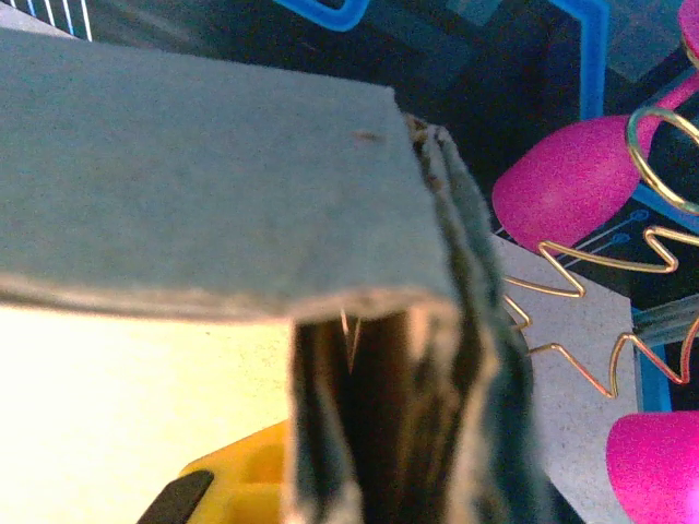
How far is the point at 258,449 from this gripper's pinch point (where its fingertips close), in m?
0.028

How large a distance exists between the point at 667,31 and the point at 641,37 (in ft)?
0.050

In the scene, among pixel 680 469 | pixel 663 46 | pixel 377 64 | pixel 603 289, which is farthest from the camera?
pixel 603 289

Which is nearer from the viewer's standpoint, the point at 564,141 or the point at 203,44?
the point at 564,141

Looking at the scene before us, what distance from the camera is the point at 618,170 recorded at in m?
0.283

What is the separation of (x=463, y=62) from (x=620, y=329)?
41.4 centimetres

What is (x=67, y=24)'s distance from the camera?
1.387 feet

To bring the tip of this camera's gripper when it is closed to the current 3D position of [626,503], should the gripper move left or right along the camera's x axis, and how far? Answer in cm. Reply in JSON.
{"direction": "right", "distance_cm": 18.4}

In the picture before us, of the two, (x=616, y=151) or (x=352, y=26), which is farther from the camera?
(x=352, y=26)

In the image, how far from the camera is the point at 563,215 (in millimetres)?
316

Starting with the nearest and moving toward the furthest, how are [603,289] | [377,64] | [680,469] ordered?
[680,469] < [377,64] < [603,289]

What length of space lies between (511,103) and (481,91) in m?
0.030

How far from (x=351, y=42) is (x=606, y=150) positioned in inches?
8.83

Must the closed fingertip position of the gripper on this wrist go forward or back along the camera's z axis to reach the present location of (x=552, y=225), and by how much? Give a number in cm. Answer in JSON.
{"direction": "forward", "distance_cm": 23.2}

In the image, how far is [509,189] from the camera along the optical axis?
34.5 centimetres

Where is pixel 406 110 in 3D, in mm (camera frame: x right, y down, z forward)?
(54, -152, 416)

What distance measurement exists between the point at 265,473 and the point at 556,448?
474mm

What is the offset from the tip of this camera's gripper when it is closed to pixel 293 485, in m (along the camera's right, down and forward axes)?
(-0.010, -0.004, -0.033)

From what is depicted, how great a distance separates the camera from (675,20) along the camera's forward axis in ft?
0.970

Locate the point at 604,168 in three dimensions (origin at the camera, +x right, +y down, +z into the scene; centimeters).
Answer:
(17.1, -6.6, 28.6)

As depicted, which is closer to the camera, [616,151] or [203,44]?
[616,151]

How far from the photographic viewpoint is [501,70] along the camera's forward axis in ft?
1.173

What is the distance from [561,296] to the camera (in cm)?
54.0

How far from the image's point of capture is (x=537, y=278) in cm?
53.8

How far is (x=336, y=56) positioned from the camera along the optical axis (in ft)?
1.263

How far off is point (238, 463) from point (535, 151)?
33.4cm

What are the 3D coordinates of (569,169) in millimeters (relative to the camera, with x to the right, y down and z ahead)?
(155, -69, 301)
